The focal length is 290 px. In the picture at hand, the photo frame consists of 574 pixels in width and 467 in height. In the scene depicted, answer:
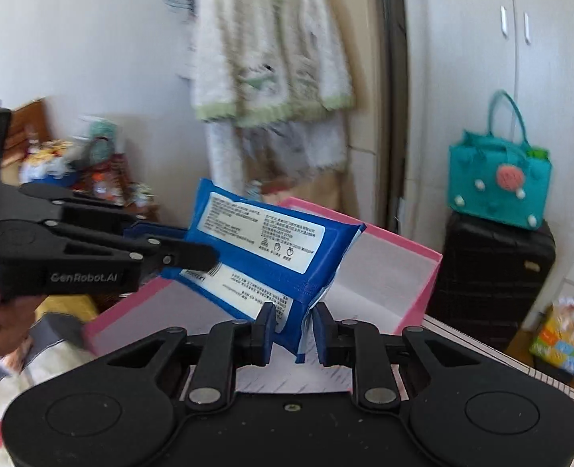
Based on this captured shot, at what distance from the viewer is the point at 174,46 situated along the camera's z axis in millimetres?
1136

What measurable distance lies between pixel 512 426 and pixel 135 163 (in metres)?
1.487

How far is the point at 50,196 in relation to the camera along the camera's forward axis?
162 mm

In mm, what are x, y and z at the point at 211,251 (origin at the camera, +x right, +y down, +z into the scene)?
(-45, 10, 174)

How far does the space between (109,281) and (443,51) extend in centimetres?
98.1

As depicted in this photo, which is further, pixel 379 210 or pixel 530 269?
pixel 379 210

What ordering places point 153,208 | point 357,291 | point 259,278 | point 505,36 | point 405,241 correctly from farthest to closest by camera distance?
1. point 153,208
2. point 505,36
3. point 357,291
4. point 405,241
5. point 259,278

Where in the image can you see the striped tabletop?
(535, 370)

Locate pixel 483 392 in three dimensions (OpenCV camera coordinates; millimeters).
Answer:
(44, 35, 49)

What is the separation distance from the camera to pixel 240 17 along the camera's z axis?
711mm

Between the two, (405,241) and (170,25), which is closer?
(405,241)

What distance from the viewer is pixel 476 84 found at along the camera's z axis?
0.673 m

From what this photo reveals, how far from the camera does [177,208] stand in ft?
4.913

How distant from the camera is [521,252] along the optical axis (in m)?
0.619

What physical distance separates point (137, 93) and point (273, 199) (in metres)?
0.821

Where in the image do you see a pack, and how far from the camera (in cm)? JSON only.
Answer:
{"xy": [272, 242], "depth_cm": 16.3}

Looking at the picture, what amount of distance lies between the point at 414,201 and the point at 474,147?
1.306 feet

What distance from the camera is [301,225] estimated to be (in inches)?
6.29

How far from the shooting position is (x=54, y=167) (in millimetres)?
810
